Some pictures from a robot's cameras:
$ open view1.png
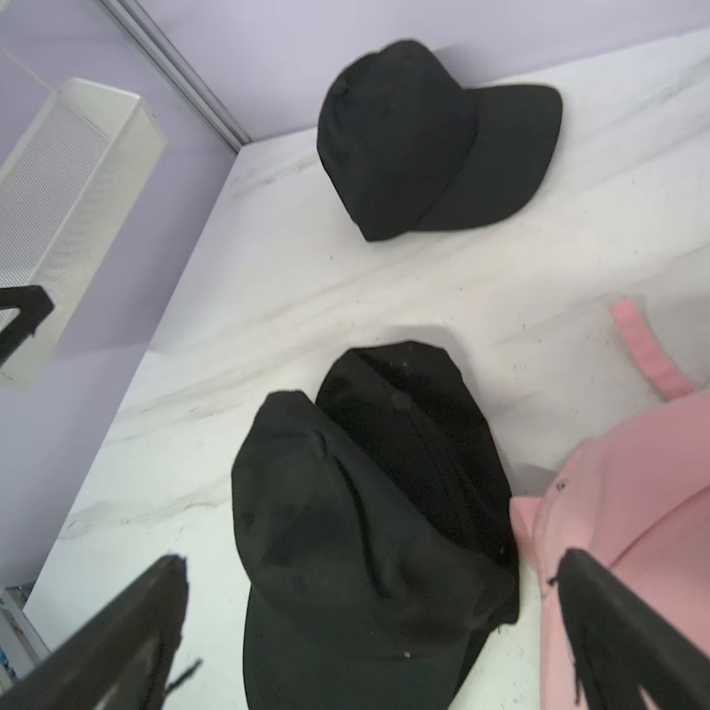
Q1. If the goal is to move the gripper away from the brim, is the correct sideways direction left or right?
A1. Left

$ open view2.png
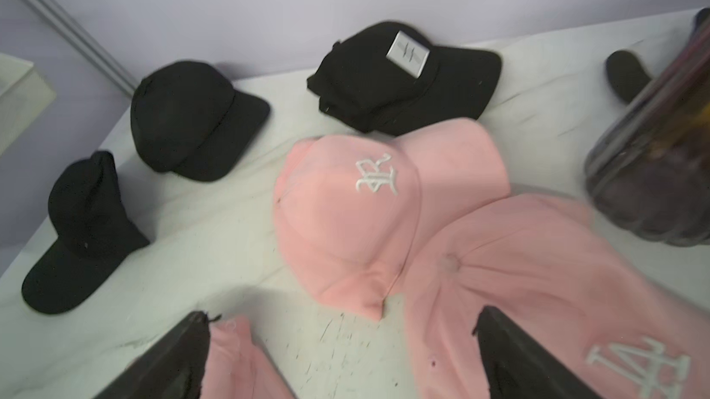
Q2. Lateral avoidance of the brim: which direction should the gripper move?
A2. Right

